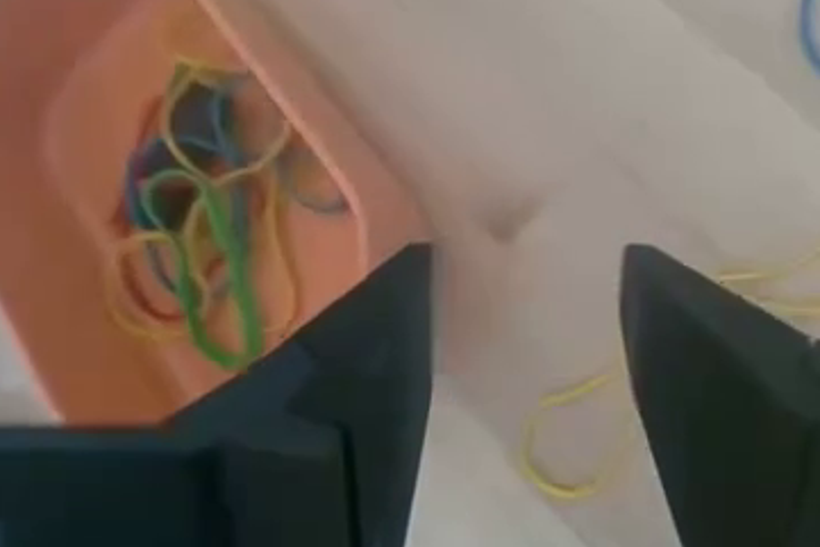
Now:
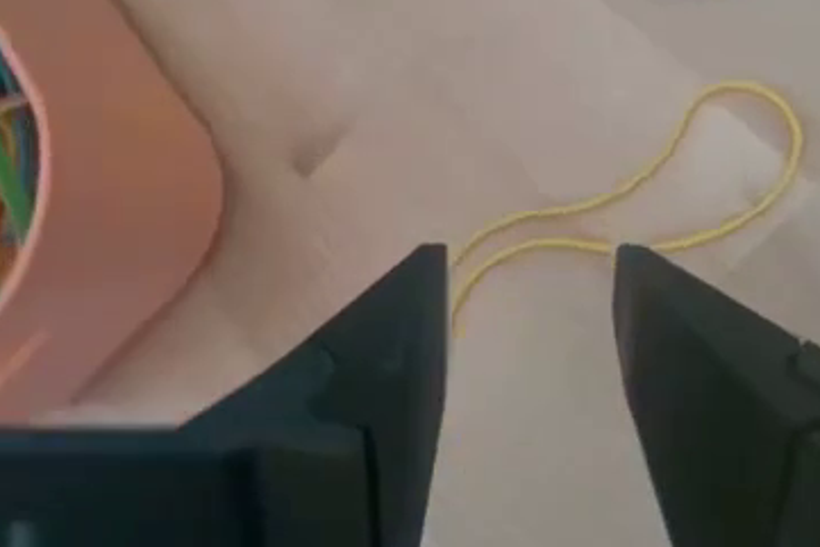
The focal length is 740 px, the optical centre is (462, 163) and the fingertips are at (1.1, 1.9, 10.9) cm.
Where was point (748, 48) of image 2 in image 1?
out of view
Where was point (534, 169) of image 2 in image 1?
[716, 241]
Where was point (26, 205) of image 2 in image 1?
[241, 256]
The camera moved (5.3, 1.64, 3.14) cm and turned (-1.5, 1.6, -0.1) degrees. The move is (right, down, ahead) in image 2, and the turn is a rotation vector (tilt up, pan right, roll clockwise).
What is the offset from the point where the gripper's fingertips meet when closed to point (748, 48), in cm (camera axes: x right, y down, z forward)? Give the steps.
Same point in image 1: out of view, so can't triangulate
Depth by eye ≈ 18.1 cm
Right of the camera = (x − centre x) × depth ÷ focal length = (748 − 462) × 18.1 ÷ 740 = 7.0 cm
Down from the camera = (y − centre y) × depth ÷ focal length = (48 − 163) × 18.1 ÷ 740 = -2.8 cm
Offset = (right, down, depth) − fingertips = (7.0, -2.8, 18.1) − (1.1, 1.9, 10.9) = (5.9, -4.7, 7.2) cm
Would the fingertips close on that exact spot? no
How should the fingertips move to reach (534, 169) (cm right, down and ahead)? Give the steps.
Same point in image 1: (716, 241)
Lens distortion: small
With the camera's turn undone = (716, 241) rotated by (1.5, -1.6, 0.1) degrees = (692, 221)
Shift in x = 692 − 534 = 158 px
Pixels from centre = 692 − 462 = 230 px
Depth = (focal length × move right − pixels from centre × move ahead) ÷ shift = (740 × 5.3 − 230 × 3.14) ÷ 158 = (3922 − 722.2) ÷ 158 = 3199.8 ÷ 158 = 20.3 cm
Right of the camera = (x − centre x) × depth ÷ focal length = (534 − 462) × 20.3 ÷ 740 = 2.0 cm
Down from the camera = (y − centre y) × depth ÷ focal length = (169 − 163) × 20.3 ÷ 740 = 0.2 cm
Offset = (right, down, depth) − fingertips = (2.0, 0.2, 20.3) − (1.1, 1.9, 10.9) = (0.9, -1.7, 9.4) cm
Would the fingertips close on that exact spot? no
